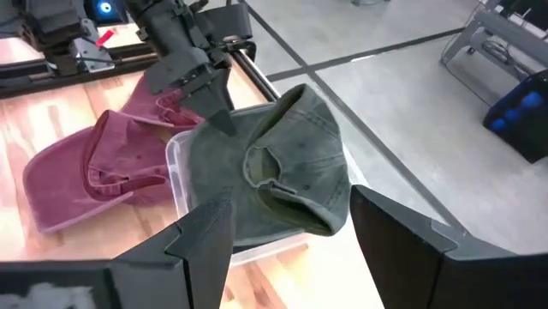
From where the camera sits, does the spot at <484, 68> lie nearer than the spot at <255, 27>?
No
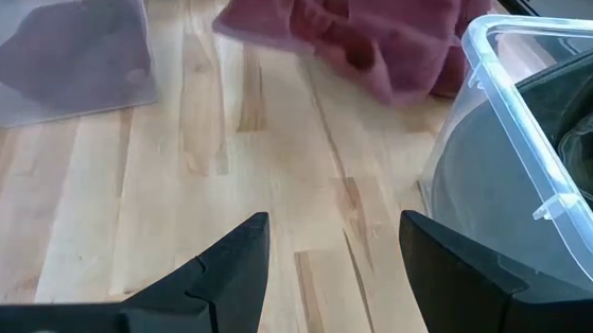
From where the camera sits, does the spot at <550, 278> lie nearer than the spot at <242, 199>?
Yes
